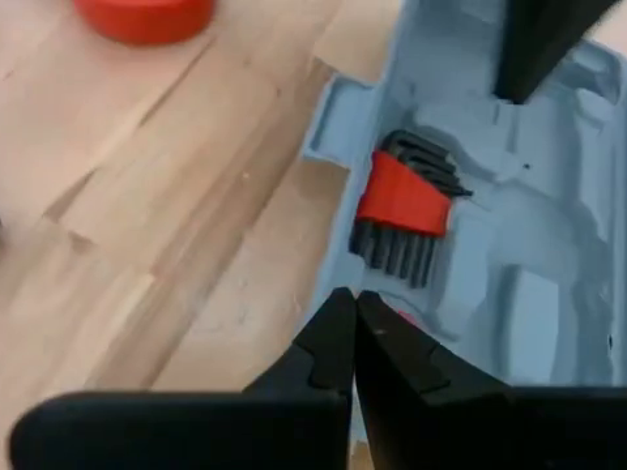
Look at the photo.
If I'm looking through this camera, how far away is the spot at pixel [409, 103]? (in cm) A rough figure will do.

About 19 cm.

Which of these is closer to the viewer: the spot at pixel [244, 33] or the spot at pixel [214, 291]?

The spot at pixel [214, 291].

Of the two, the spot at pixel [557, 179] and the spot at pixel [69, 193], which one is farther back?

the spot at pixel [557, 179]

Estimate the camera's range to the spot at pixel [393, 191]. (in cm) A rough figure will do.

Approximately 17 cm.

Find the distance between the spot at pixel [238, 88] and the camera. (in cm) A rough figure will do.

19 cm.

